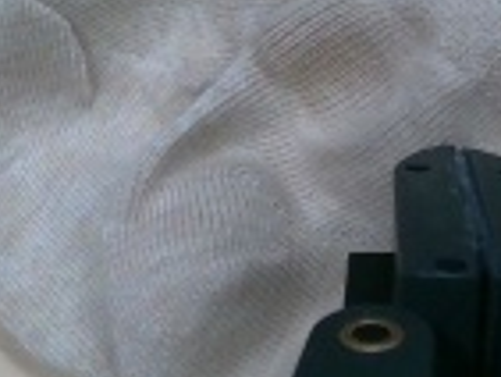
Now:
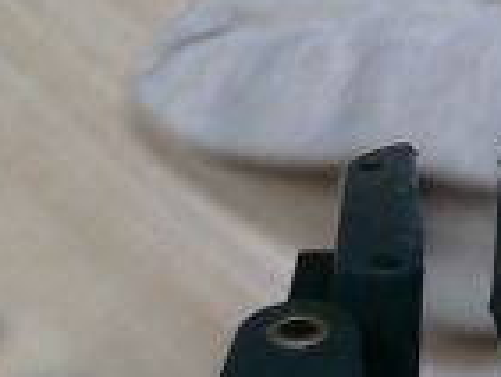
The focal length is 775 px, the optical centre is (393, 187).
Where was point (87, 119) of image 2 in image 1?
out of view
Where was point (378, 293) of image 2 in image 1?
on the gripper
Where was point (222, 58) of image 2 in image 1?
out of view
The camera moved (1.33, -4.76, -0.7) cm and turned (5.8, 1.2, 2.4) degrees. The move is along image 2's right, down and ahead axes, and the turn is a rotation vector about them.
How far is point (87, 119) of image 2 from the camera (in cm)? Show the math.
Same point in image 1: out of view, so can't triangulate
Estimated depth ~ 17.4 cm
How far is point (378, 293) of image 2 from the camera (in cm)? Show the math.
Same point in image 1: it moves with the camera, so can't triangulate
Estimated depth ~ 7.3 cm
